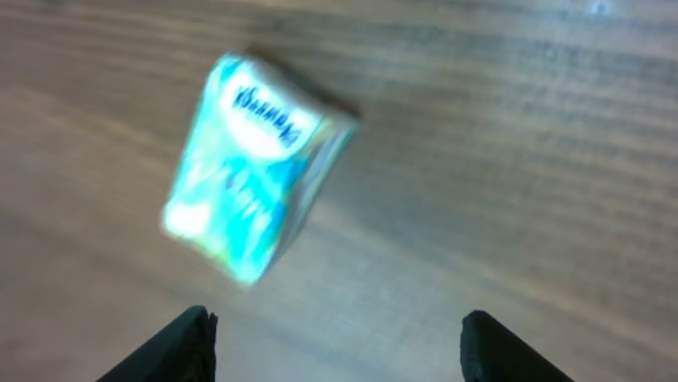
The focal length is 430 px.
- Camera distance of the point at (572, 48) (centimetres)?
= 14.1
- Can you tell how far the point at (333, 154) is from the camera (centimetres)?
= 17.0
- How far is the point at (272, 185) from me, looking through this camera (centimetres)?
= 15.3
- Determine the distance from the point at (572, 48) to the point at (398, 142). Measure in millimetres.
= 69
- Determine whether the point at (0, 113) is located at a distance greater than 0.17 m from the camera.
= yes
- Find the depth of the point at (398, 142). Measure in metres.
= 0.168
